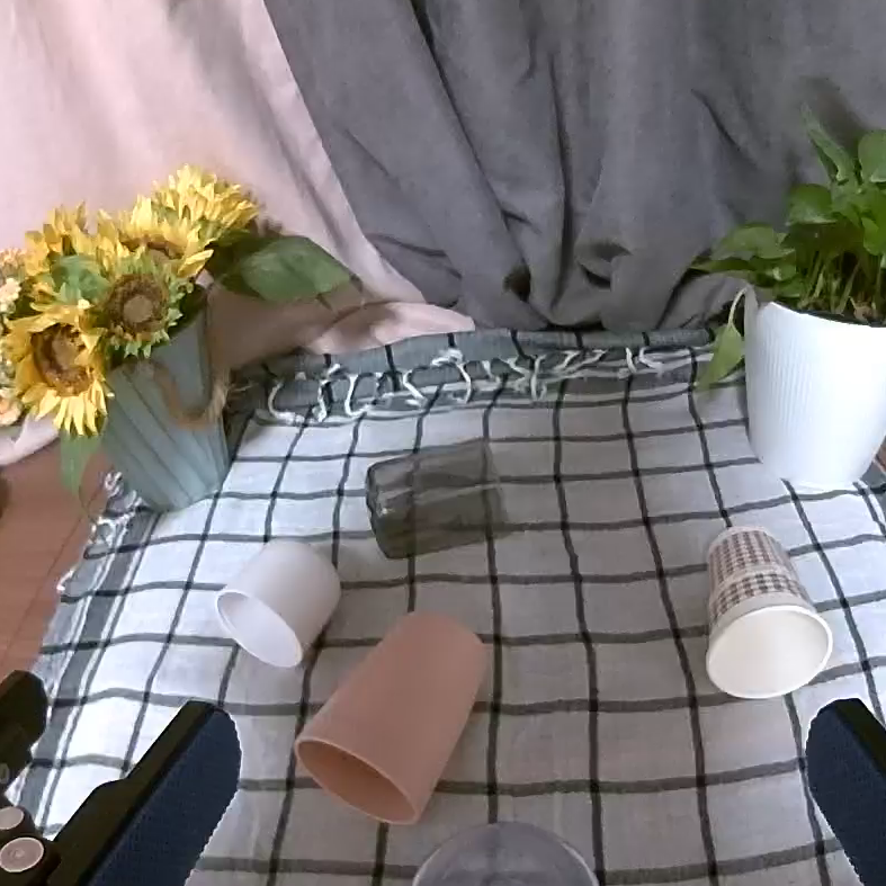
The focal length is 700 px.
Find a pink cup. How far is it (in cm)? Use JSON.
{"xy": [376, 746], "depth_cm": 31.3}
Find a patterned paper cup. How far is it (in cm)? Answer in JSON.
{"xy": [770, 645], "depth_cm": 36.4}
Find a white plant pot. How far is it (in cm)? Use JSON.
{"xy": [826, 386], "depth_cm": 44.9}
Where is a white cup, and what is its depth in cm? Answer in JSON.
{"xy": [276, 605], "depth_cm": 39.9}
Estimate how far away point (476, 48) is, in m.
0.453
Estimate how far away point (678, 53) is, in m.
0.429
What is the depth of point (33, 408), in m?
0.395
